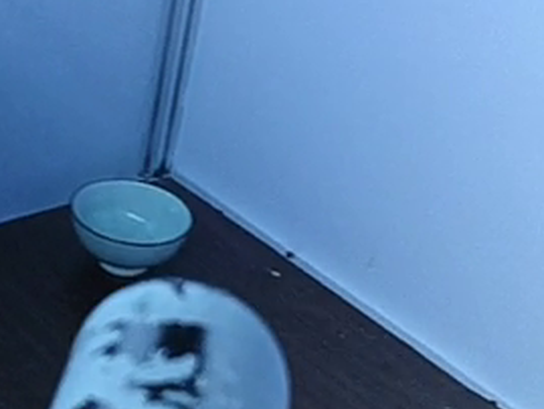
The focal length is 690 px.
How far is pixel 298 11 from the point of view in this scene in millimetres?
683

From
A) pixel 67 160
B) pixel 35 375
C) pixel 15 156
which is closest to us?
pixel 35 375

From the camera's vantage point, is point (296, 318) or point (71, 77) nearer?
point (296, 318)

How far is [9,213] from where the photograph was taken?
0.719 m

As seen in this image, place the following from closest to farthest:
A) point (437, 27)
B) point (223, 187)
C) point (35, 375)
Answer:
point (35, 375) → point (437, 27) → point (223, 187)

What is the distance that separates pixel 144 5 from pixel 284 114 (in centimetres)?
19.8

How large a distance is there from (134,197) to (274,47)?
21.8 cm

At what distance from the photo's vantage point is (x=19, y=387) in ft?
1.548

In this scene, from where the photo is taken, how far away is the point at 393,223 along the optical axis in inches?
26.37

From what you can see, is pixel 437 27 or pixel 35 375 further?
pixel 437 27

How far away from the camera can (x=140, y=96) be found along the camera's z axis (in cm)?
78.8

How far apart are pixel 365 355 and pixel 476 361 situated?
116 millimetres

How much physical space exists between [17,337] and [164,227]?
0.177 metres

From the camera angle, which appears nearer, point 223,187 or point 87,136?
point 87,136

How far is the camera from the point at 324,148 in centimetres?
70.3

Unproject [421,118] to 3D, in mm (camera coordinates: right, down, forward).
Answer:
(140, -78, 625)

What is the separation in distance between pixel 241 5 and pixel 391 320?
369 millimetres

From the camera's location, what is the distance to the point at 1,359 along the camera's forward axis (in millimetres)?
490

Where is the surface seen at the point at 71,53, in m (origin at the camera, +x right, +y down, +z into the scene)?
(-0.207, -0.159, 0.686)

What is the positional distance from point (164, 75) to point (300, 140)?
0.192 m

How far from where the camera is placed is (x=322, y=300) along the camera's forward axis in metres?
0.674

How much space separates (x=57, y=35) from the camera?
2.175 ft

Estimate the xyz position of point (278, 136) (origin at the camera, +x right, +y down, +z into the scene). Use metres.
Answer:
(0.007, -0.072, 0.738)
